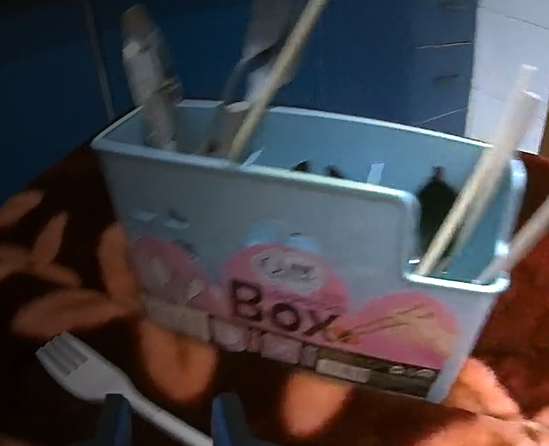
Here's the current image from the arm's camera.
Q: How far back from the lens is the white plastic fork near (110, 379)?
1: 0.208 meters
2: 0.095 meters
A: 1
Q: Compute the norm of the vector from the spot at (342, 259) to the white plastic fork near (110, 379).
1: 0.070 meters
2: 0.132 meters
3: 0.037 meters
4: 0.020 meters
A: 2
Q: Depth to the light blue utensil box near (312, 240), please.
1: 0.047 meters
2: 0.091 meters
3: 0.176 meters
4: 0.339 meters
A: 3
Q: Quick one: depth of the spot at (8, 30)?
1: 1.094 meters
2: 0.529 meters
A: 2
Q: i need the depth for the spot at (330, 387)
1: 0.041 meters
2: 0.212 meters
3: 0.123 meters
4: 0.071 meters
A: 2
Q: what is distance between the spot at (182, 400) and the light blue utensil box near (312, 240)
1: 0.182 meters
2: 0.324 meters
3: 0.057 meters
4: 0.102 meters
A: 4
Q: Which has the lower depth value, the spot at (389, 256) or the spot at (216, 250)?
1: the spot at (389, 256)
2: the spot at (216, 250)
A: 1
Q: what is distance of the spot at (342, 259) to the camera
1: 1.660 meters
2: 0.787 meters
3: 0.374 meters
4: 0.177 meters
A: 4
